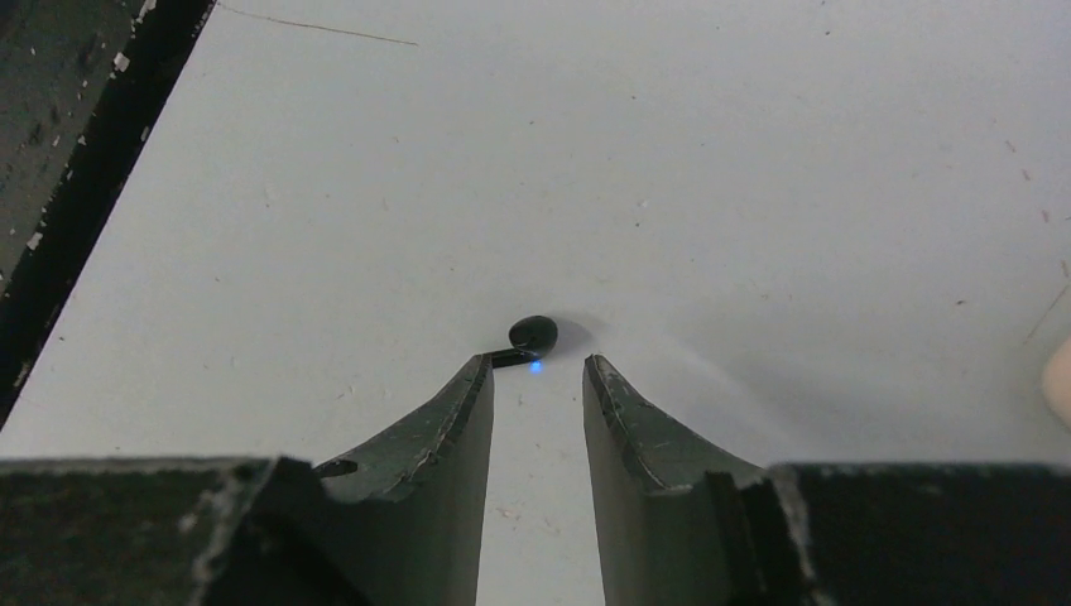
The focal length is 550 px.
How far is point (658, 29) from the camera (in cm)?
18.7
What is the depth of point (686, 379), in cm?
19.5
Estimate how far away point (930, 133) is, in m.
0.18
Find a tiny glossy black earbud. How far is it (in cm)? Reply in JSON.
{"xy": [533, 333], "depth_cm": 19.2}
